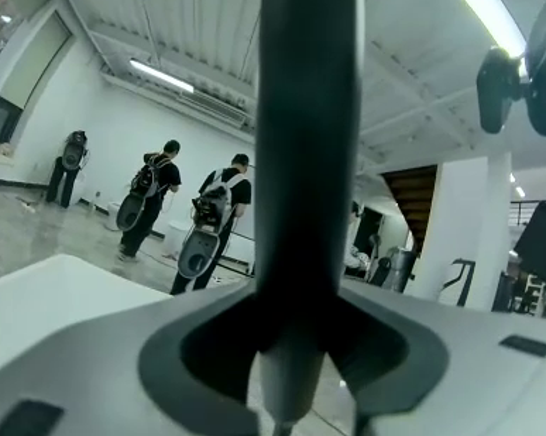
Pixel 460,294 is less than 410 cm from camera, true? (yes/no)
Yes
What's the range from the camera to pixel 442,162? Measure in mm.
About 2302 mm from the camera.
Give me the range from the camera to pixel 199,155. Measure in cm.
That's 397.3 cm.
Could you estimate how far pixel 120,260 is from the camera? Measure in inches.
Around 99.5 in.
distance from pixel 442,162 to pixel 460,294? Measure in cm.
I'd say 170.8 cm.
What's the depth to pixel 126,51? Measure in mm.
I'd estimate 2514 mm.
